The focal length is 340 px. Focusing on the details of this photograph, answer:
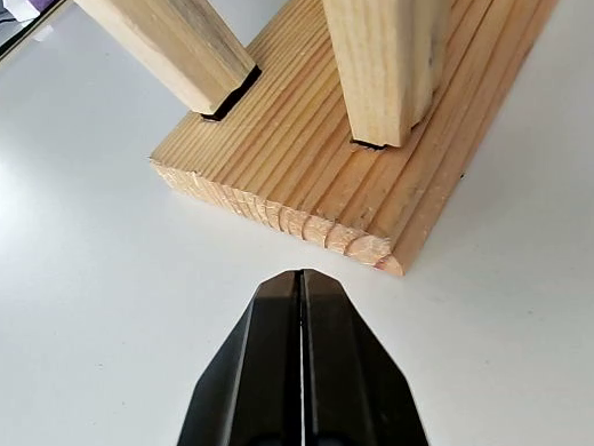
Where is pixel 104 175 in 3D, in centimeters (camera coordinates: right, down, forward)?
(-12.3, -3.0, 22.2)

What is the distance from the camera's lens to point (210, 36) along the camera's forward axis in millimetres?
173

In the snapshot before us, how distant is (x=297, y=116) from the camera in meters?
0.163

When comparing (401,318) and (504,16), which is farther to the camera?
(504,16)

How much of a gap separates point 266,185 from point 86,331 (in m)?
0.102

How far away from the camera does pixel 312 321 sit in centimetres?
6.8

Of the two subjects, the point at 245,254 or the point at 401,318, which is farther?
the point at 245,254

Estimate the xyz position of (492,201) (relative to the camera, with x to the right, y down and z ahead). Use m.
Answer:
(0.069, -0.007, 0.125)

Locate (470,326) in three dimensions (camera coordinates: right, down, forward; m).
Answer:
(0.053, 0.032, 0.104)

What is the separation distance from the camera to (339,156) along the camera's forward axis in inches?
5.50

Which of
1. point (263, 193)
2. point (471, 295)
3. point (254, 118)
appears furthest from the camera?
point (254, 118)

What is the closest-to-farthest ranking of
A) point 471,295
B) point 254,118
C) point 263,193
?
point 471,295, point 263,193, point 254,118

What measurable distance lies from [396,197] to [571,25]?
12.6cm

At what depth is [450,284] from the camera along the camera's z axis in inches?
4.48

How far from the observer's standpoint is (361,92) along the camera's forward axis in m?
0.120

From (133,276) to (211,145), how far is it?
7.3 centimetres

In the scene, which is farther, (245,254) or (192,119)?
(192,119)

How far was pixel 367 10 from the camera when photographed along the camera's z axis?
9.4 cm

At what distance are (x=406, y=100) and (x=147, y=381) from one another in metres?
0.133

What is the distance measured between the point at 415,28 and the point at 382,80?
16mm

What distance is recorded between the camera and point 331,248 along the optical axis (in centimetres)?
13.6

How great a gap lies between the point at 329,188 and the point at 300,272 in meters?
0.049

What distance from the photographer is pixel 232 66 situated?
184mm
